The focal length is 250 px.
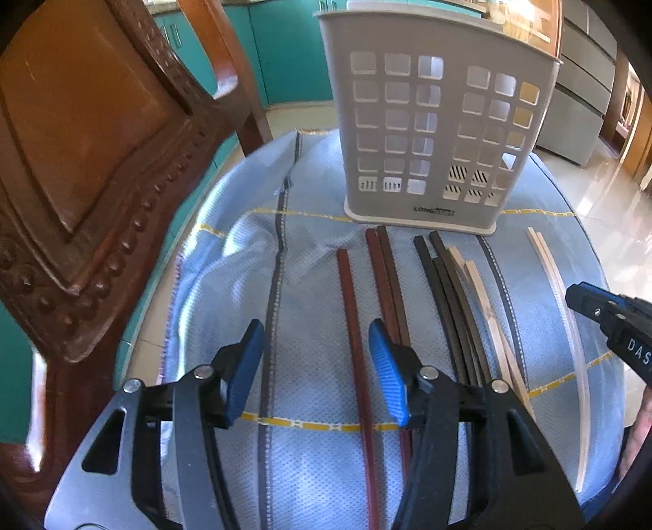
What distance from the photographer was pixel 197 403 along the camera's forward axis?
6.1 cm

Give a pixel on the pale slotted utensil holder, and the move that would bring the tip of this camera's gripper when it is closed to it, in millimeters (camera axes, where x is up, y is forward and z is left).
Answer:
(431,135), offset (114, -4, -71)

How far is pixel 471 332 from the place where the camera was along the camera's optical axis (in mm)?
137

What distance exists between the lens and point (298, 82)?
114.9 cm

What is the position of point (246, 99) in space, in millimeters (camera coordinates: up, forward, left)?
(174, 218, 73)

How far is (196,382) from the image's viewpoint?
2.73 inches

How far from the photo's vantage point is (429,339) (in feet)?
0.469

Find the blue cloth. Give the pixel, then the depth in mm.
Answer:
[244,285], 178 mm

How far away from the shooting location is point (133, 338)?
0.691 m

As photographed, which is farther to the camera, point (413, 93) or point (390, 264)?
point (390, 264)

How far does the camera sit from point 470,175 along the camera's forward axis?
0.466 feet

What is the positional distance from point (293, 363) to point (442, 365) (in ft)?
0.302

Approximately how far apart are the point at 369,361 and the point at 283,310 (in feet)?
0.212

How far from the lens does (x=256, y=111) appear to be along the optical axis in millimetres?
243

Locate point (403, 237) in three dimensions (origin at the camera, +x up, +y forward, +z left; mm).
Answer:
(22, 188, -69)

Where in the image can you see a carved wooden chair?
(82, 162)

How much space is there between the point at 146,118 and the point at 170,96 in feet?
0.103

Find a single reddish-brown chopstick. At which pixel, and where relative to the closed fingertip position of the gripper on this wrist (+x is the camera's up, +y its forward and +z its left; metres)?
(353, 347), offset (-0.015, 0.016, -0.024)

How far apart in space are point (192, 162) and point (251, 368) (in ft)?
0.472

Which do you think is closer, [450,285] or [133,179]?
[133,179]

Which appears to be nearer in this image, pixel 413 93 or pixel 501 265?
pixel 413 93
